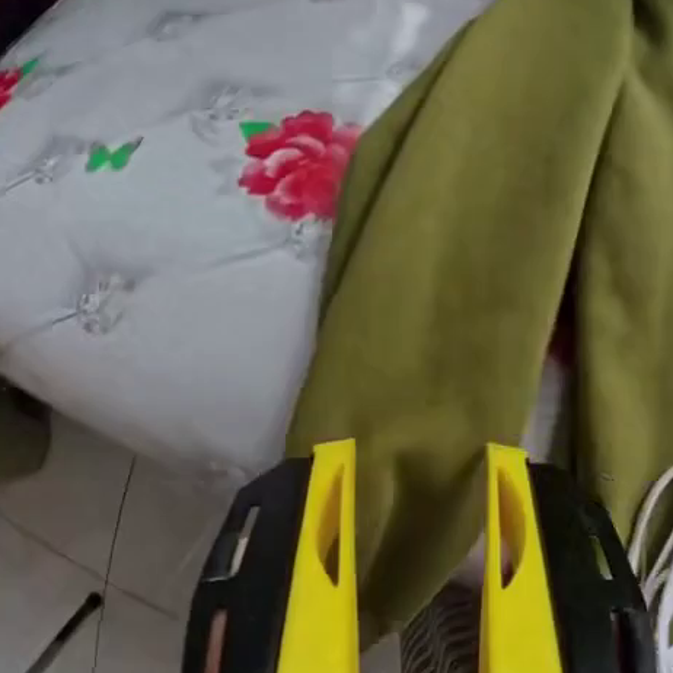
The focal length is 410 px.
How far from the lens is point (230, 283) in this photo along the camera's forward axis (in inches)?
7.87

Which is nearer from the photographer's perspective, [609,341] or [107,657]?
[609,341]

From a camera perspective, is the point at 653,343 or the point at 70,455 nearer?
the point at 653,343

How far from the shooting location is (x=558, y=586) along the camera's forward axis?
0.196 ft

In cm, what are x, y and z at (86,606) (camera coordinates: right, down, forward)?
(-69.8, 62.7, 82.0)

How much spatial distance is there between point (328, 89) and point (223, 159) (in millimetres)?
74

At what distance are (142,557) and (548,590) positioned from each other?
3.617 ft

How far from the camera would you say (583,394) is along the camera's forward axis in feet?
0.56

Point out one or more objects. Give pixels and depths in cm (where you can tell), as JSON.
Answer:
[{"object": "green long sleeve", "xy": [660, 217]}, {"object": "flowered mattress", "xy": [149, 217], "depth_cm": 21.2}]

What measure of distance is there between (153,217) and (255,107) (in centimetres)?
8.6

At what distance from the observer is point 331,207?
0.21 meters

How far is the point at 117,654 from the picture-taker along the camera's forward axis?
820 mm

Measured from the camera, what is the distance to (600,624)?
0.05m

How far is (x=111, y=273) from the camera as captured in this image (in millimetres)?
204

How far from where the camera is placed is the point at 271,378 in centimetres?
18.9

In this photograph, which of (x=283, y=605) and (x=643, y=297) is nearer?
(x=283, y=605)

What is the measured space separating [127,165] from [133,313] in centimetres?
9.4

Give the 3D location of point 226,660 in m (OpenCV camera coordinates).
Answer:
(-0.023, 0.054, 0.057)
